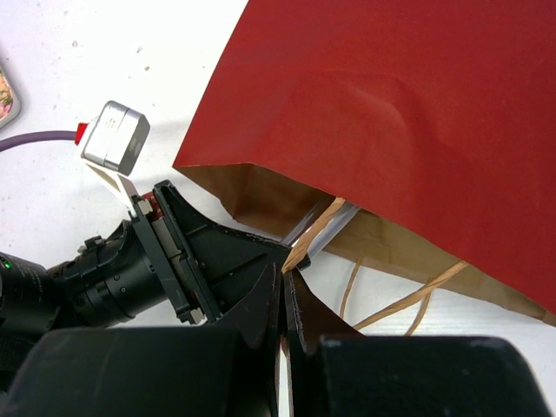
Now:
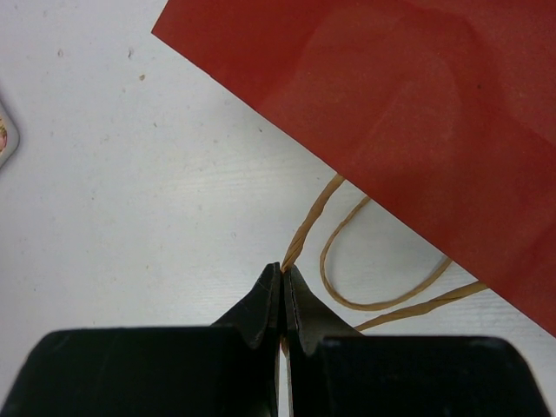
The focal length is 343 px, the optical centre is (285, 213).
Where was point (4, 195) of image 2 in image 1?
out of view
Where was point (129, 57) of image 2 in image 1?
[138, 52]
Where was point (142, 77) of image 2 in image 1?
[146, 68]
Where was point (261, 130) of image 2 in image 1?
hidden
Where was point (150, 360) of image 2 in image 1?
on the gripper
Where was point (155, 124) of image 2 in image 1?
[153, 104]
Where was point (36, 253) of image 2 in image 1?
[19, 210]
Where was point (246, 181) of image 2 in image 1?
hidden
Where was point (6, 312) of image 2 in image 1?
out of view
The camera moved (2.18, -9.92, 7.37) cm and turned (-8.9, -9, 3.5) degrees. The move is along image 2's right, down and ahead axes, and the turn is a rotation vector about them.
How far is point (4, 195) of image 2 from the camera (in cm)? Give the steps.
Same point in image 1: out of view, so can't triangulate
Depth ≈ 39.1 cm
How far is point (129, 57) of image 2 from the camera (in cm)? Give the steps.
Same point in image 1: (138, 52)
Lens distortion: small
Corrected for the turn = (138, 52) rotated by (8.9, 9, -3.5) degrees = (177, 1)
Parallax in y = 1 - 57 = -56 px
Pixels from centre = 1 - 213 = -212 px
Depth = (focal length · move down - pixels from centre · move ahead) / parallax = (343 · (-9.92) - (-212) · 7.37) / (-56) = (-3402.56 - (-1562.44)) / (-56) = -1840.12 / (-56) = 32.9 cm
